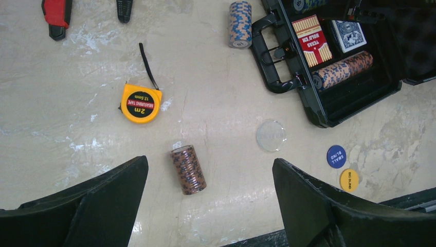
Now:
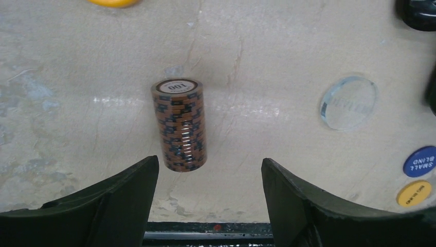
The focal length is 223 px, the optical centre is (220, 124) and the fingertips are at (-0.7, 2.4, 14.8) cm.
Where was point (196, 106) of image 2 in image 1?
[193, 154]
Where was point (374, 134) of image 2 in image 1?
[297, 148]
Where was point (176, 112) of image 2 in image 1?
[184, 158]
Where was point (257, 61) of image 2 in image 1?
[215, 128]
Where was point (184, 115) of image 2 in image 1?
[188, 158]
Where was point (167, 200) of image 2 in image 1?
[191, 232]
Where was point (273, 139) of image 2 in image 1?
[241, 167]
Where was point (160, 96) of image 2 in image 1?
[175, 153]
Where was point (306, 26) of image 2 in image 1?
[231, 106]
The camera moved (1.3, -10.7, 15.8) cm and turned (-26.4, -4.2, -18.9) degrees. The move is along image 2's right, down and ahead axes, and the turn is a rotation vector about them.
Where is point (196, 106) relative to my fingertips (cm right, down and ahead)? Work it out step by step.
Match in image 1: (193, 154)
Lens distortion: small
With the camera's turn undone = (193, 154) rotated by (26.4, 4.2, 18.9) degrees = (217, 42)
Shift in y = 42 - 106 = -64 px
Pixels from centre = 42 - 124 = -82 px
Depth = (focal length * move down - pixels from centre * move ahead) / shift = (223 * (-10.7) - (-82) * 15.8) / (-64) = (-2386.1 - (-1295.6)) / (-64) = -1090.5 / (-64) = 17.0 cm
Right of the camera = (x - centre x) * depth / focal length = (196 - 220) * 17.0 / 223 = -1.8 cm
Down from the camera = (y - centre y) * depth / focal length = (106 - 124) * 17.0 / 223 = -1.4 cm
From the fingertips = (right, down, depth) - fingertips = (-1.8, -1.4, 17.0) - (-0.7, 2.4, 14.8) = (-1.1, -3.8, 2.2) cm
Between the fingers? no
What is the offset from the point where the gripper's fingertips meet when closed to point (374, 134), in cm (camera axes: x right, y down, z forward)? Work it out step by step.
Match in image 1: (297, 148)
Lens distortion: small
With the camera's turn undone = (297, 148) rotated by (26.4, 4.2, 18.9) degrees = (323, 72)
Shift in y = 72 - 134 = -62 px
Pixels from centre = 72 - 124 = -52 px
Depth = (focal length * move down - pixels from centre * move ahead) / shift = (223 * (-10.7) - (-52) * 15.8) / (-62) = (-2386.1 - (-821.6)) / (-62) = -1564.5 / (-62) = 25.2 cm
Right of the camera = (x - centre x) * depth / focal length = (374 - 220) * 25.2 / 223 = 17.4 cm
Down from the camera = (y - centre y) * depth / focal length = (134 - 124) * 25.2 / 223 = 1.1 cm
From the fingertips = (right, down, depth) - fingertips = (17.4, 1.1, 25.2) - (-0.7, 2.4, 14.8) = (18.1, -1.3, 10.4) cm
Between the fingers? no
